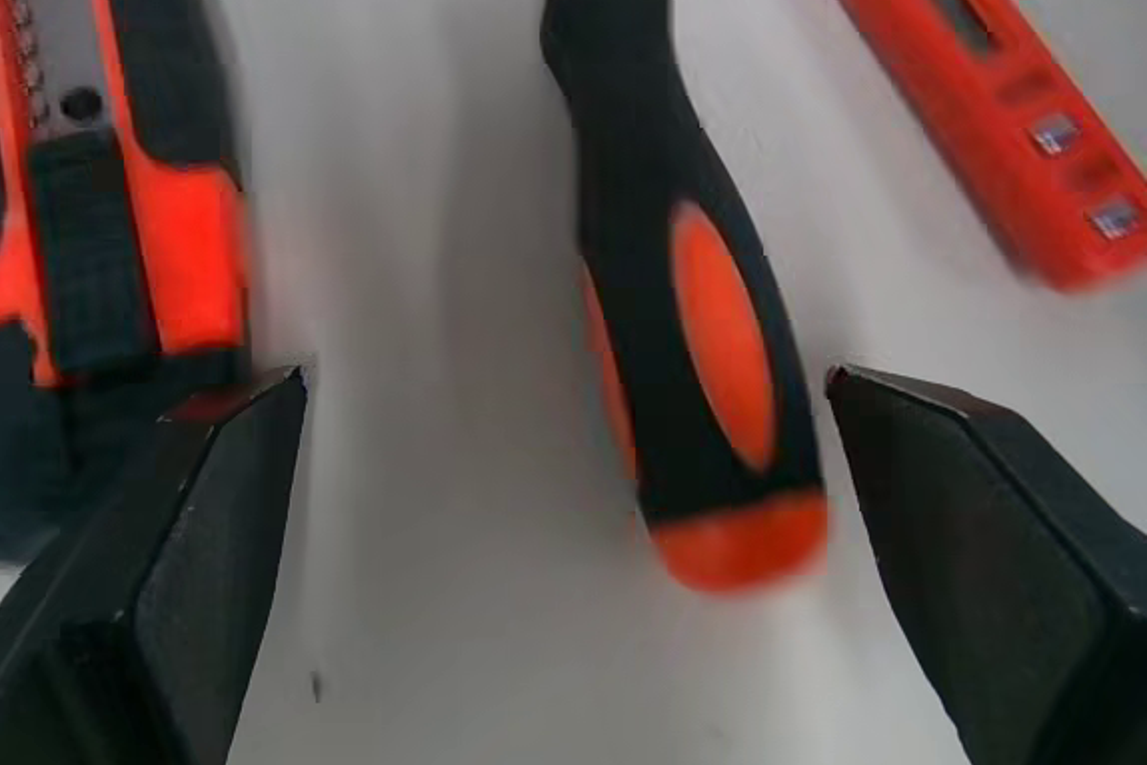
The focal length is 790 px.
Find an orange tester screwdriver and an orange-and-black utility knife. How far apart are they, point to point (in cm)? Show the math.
Orange tester screwdriver: at (692, 330), depth ~ 9.1 cm
Orange-and-black utility knife: at (88, 270), depth ~ 9.4 cm
Gap across the image ~ 7.2 cm
Depth gap = 9.4 - 9.1 = 0.3 cm
Distance = sqrt(gap across the image**2 + depth gap**2) = sqrt(7.2**2 + 0.3**2) = 7.2 cm
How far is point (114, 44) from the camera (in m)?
0.102
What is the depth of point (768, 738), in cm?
9.5
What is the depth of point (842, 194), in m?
0.115
